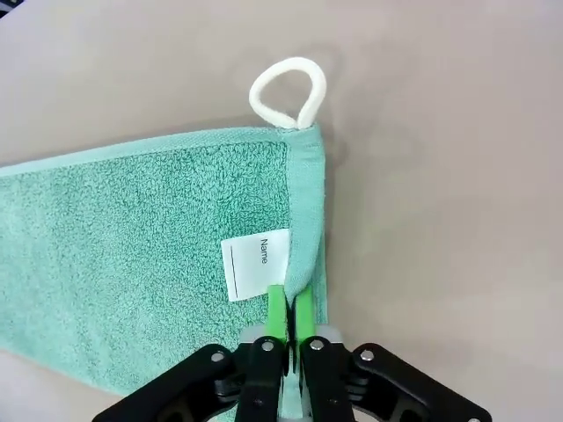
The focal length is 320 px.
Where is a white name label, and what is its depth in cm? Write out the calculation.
Location: (255, 264)
Edge pixels: (224, 270), (288, 260)
Size in pixels = √((288 − 224)² + (270 − 260)²) = 65 px
Real size ≈ 2.9 cm
Depth = focal length × real size / size in pixels = 320 × 2.9 / 65 = 14.3 cm
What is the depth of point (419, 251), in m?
0.14
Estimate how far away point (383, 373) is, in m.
0.09
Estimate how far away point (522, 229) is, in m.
0.13
